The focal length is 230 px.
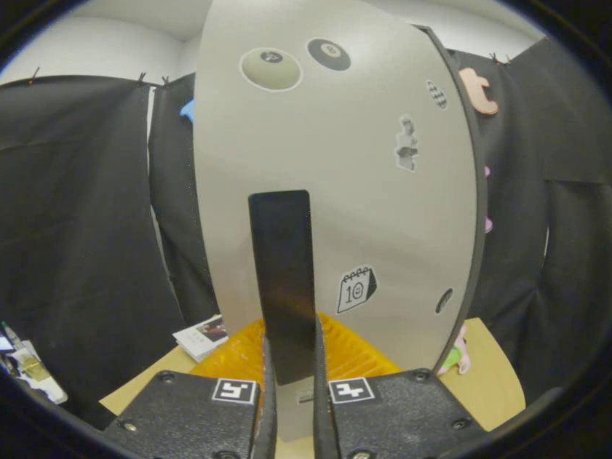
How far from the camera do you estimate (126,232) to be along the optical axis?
79.0cm

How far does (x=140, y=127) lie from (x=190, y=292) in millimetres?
954

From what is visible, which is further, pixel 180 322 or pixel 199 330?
pixel 180 322

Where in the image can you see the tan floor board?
[490, 381]

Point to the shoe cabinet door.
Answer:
(342,178)

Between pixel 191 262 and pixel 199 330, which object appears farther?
pixel 191 262

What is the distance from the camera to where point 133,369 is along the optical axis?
69.5cm

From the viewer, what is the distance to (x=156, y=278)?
0.907 m

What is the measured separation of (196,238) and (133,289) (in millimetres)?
418

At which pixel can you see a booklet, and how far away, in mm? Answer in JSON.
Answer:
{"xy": [201, 337], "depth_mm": 597}

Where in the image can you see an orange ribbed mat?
[356, 356]

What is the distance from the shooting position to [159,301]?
35.54 inches

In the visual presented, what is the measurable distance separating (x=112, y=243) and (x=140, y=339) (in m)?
0.544

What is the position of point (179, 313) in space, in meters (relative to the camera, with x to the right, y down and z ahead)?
(-0.635, 0.501, 0.993)

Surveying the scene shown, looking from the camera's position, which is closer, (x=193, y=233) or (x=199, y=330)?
(x=199, y=330)

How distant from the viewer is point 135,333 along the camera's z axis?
2.510 feet

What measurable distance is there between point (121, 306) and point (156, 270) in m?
0.277

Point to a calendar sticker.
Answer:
[356,289]

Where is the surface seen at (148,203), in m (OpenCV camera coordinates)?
(-0.715, -0.134, 0.884)

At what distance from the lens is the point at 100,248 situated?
0.677 meters

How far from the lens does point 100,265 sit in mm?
669

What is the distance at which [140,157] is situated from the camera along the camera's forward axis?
82.8 cm
